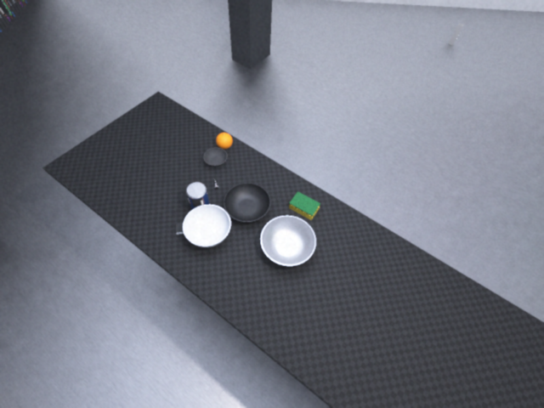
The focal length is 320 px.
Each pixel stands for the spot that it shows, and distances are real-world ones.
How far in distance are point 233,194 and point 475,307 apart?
3.156ft

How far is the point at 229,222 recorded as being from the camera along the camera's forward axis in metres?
1.191

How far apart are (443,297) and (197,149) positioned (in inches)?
44.87

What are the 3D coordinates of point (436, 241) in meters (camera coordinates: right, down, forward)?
(1.037, 0.238, 2.022)

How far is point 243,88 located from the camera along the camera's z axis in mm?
2745

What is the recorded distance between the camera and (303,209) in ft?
4.093

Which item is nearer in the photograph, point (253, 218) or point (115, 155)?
point (253, 218)

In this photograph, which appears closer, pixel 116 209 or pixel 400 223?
pixel 116 209

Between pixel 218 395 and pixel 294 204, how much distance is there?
3.308 ft

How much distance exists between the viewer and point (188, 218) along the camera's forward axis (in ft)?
3.904

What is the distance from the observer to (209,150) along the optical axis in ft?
4.603

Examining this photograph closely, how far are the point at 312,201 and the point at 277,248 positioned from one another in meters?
0.236

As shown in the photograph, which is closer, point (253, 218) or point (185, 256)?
point (185, 256)

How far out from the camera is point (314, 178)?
7.389 ft

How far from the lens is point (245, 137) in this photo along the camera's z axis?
244.0cm

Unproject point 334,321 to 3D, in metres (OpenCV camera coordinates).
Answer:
(0.206, 0.389, 1.060)

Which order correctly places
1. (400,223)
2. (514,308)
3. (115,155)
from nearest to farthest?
(514,308) < (115,155) < (400,223)

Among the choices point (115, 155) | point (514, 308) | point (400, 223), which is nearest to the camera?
point (514, 308)

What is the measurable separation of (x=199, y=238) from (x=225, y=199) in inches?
7.16

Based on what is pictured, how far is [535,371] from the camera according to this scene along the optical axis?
100.5 centimetres

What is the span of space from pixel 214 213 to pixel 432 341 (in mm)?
866

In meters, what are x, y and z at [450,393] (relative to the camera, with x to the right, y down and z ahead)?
(0.537, 0.567, 0.962)

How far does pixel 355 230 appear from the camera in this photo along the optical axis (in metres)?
1.249
